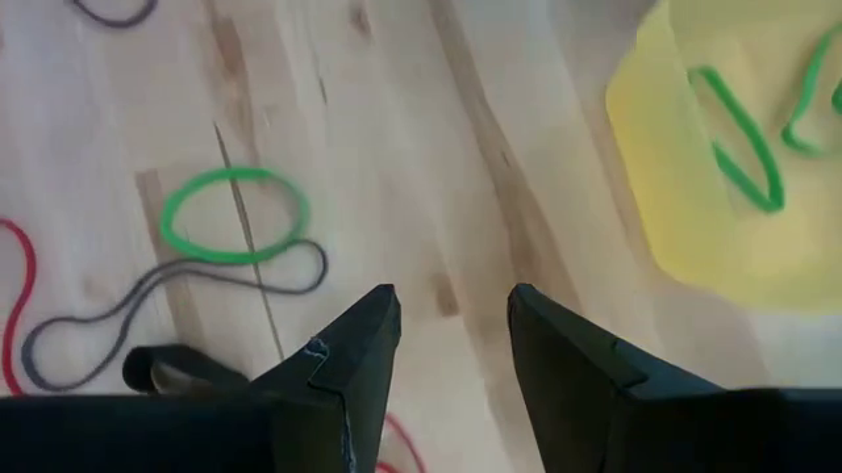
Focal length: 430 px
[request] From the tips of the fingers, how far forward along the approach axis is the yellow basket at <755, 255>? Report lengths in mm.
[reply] 92
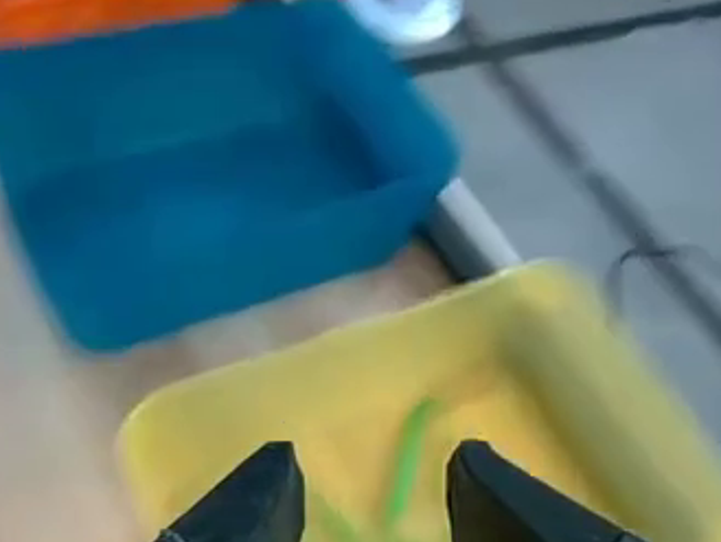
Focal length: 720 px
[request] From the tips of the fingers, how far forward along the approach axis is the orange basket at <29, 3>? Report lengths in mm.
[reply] 272
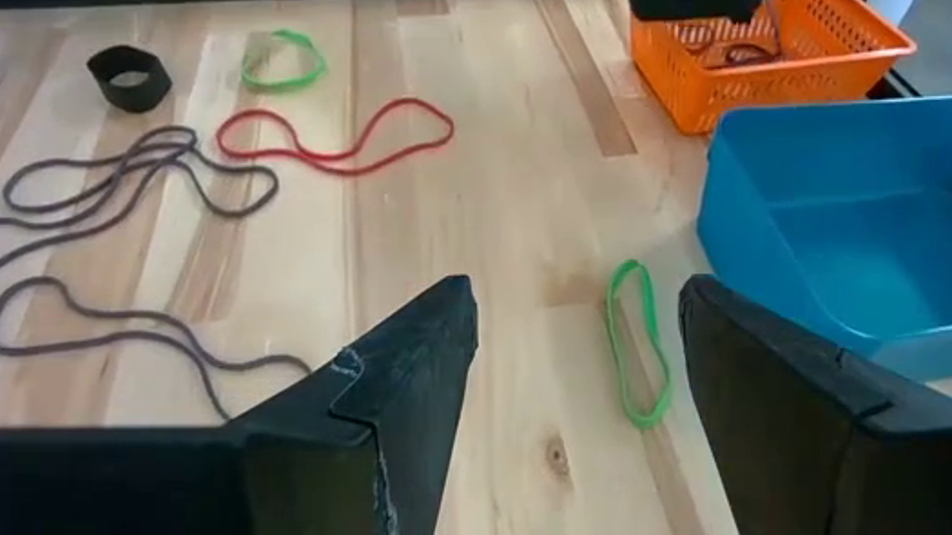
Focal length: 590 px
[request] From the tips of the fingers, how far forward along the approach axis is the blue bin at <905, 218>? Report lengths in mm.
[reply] 212
